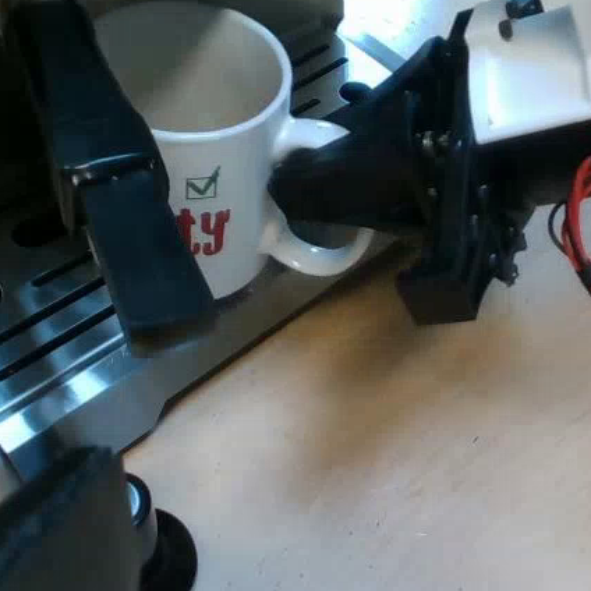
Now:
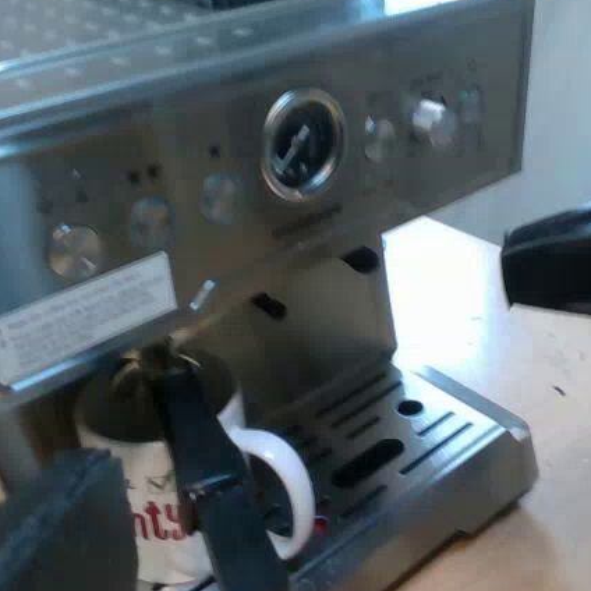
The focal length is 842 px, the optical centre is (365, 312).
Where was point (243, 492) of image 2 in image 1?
[152, 179]
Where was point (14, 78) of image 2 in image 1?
out of view
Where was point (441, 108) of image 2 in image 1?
out of view
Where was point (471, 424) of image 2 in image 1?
hidden
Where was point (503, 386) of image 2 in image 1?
hidden
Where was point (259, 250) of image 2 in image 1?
out of view
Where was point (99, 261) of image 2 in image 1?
out of view
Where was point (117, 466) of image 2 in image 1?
on the gripper
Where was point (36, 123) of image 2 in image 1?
out of view
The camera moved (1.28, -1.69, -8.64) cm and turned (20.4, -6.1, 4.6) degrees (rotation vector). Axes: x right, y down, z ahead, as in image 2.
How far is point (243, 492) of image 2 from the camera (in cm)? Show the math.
Same point in image 1: (152, 179)
Lens distortion: small
Corrected for the turn = (152, 179) rotated by (-20.4, 6.1, -4.6) degrees = (247, 496)
Disparity in x = 247 − 243 = 4 px, too small to triangulate
Depth by eye ≈ 29.9 cm
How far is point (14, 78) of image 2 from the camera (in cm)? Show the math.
Same point in image 1: out of view, so can't triangulate
Depth by eye ≈ 28.0 cm
